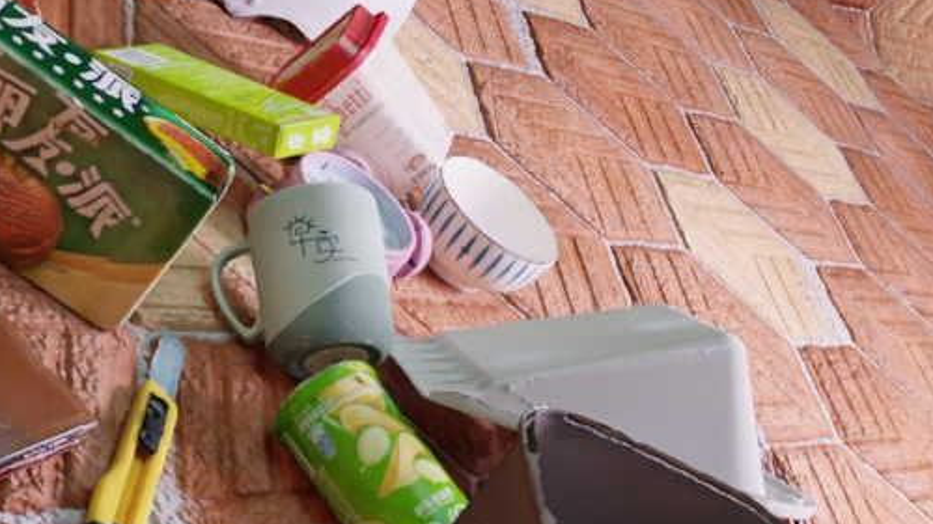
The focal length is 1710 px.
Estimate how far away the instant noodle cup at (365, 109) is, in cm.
130.3
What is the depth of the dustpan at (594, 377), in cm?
111.2
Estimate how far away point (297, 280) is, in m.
1.04
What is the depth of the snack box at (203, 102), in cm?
118.7
